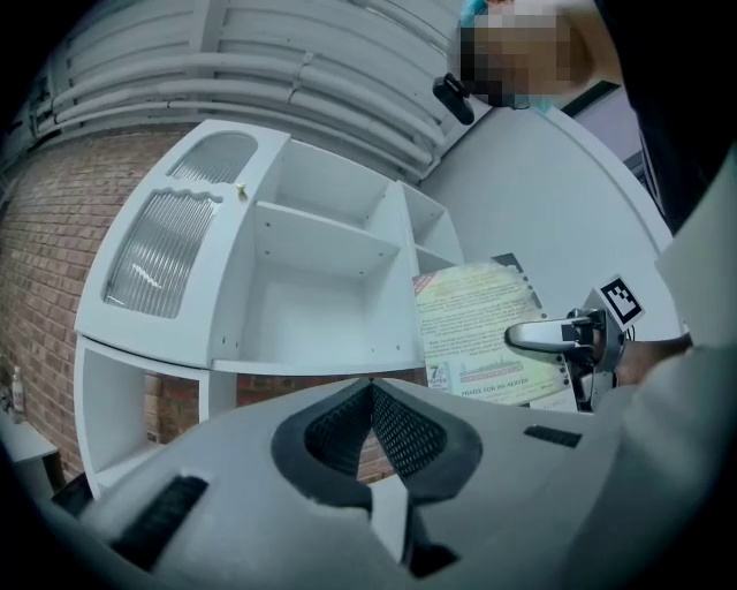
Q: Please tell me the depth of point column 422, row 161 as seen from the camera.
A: ~39.5 in
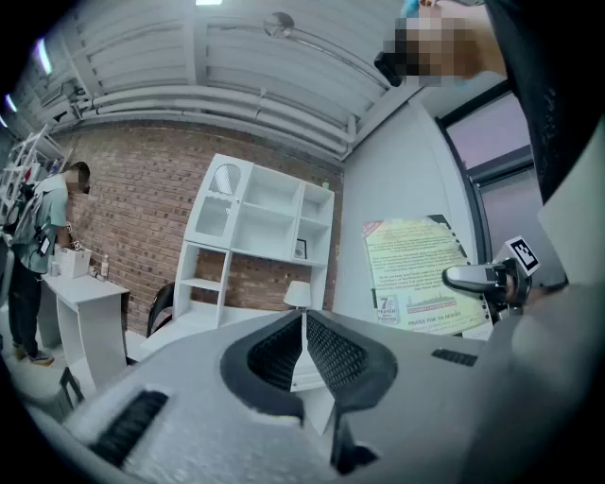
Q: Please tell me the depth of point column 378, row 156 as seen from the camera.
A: ~45.9 in
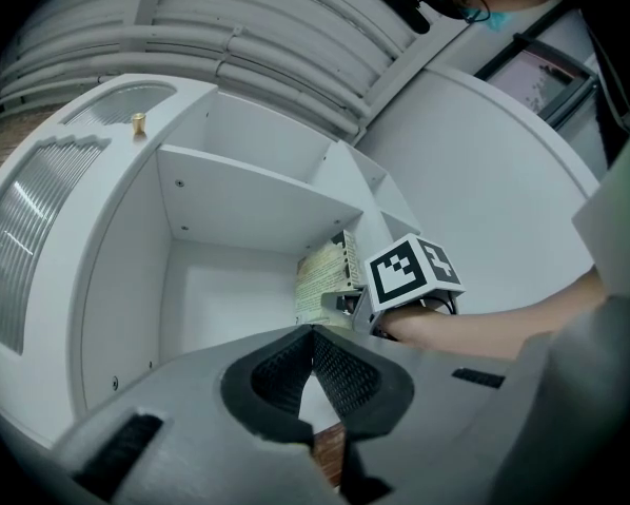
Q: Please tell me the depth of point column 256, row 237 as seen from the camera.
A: ~14.0 in
